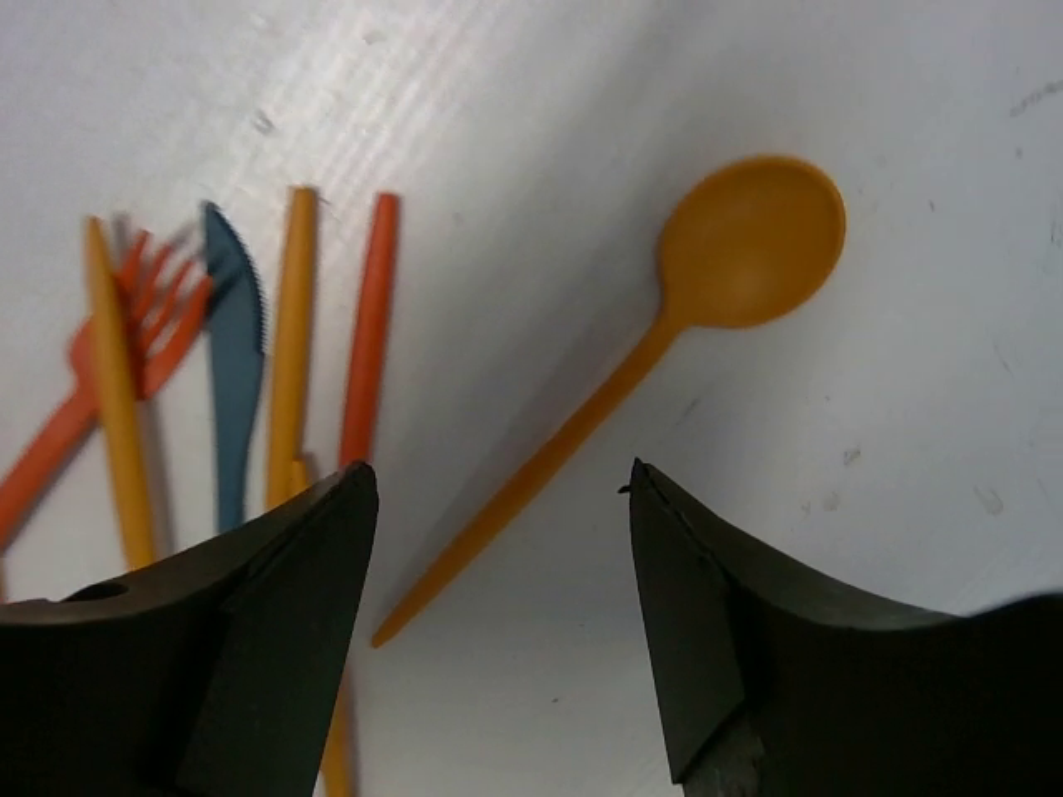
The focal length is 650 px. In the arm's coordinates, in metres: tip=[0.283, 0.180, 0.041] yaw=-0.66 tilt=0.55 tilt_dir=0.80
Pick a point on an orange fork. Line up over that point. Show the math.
Orange fork: pixel (68, 427)
Spot straight below the gripper: (502, 433)
Error right in the image ≈ -0.109 m
Error up in the image ≈ 0.007 m
Image right, in the arm's axes = (cos(yaw), sin(yaw)) = (cos(-0.66), sin(-0.66)) = (0.790, -0.613)
Image up, in the arm's axes = (-sin(yaw), cos(yaw)) = (0.613, 0.790)
Move = error right × image right + error up × image up = -0.109 × (0.790, -0.613) + 0.007 × (0.613, 0.790) = (-0.082, 0.072) m
Target = tip + move = (0.283, 0.180) + (-0.082, 0.072) = (0.201, 0.252) m
Distance to move = √((-0.082)² + 0.072²) = 0.109 m
Lined up already (within 0.02 m)? 0.109 ≥ 0.02, so no
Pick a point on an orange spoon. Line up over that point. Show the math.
Orange spoon: pixel (751, 244)
Spot straight below the gripper: (502, 433)
Error right in the image ≈ 0.061 m
Error up in the image ≈ 0.051 m
Image right, in the arm's axes = (cos(yaw), sin(yaw)) = (cos(-0.66), sin(-0.66)) = (0.790, -0.613)
Image up, in the arm's axes = (-sin(yaw), cos(yaw)) = (0.613, 0.790)
Move = error right × image right + error up × image up = 0.061 × (0.790, -0.613) + 0.051 × (0.613, 0.790) = (0.079, 0.003) m
Target = tip + move = (0.283, 0.180) + (0.079, 0.003) = (0.362, 0.183) m
Distance to move = √(0.079² + 0.003²) = 0.079 m
Lined up already (within 0.02 m)? 0.079 ≥ 0.02, so no
